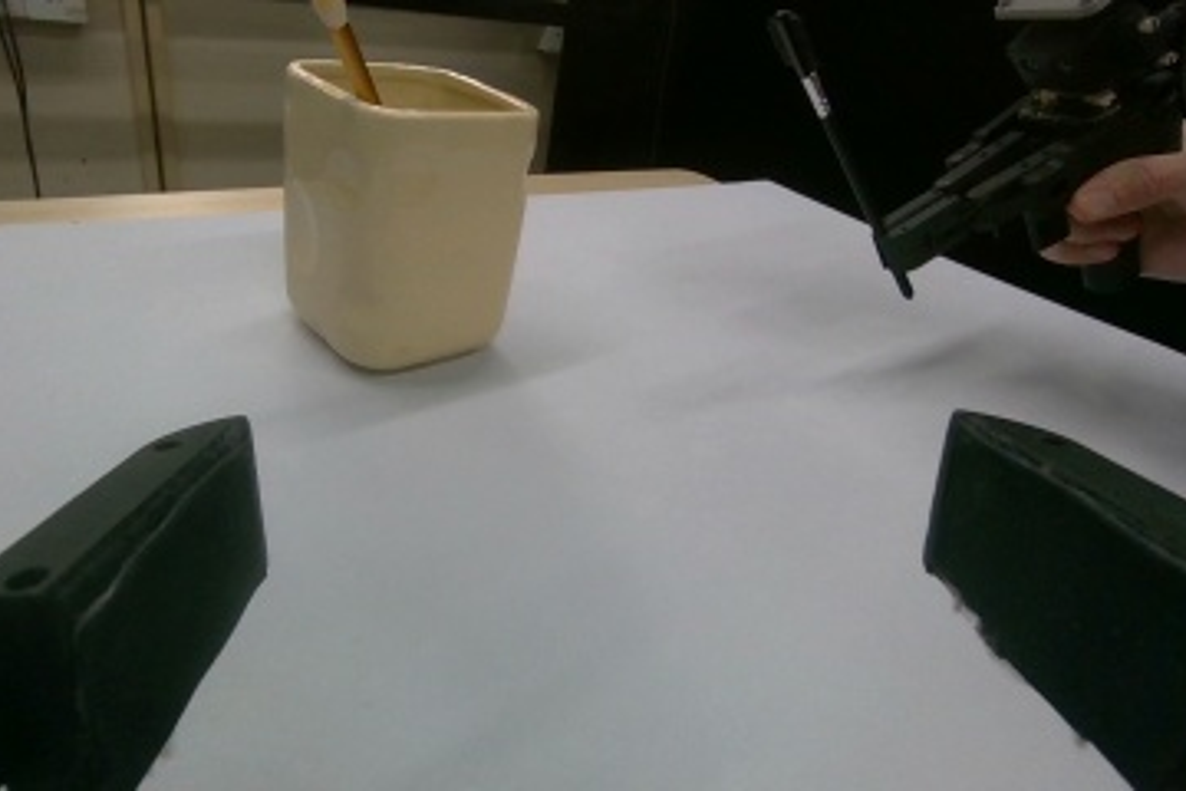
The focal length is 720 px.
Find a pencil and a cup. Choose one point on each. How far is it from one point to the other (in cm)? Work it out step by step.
Pencil: pixel (350, 54), depth ≈ 24.0 cm
Cup: pixel (403, 205), depth ≈ 26.1 cm
Gap across the image ≈ 4.8 cm
Depth gap = 26.1 − 24.0 = 2.1 cm
Straight-line distance = √(gap across the image² + depth gap²) = √(4.8² + 2.1²) = 5.2 cm
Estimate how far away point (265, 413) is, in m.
0.273
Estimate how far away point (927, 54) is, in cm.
107.2
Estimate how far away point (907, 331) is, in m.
0.446
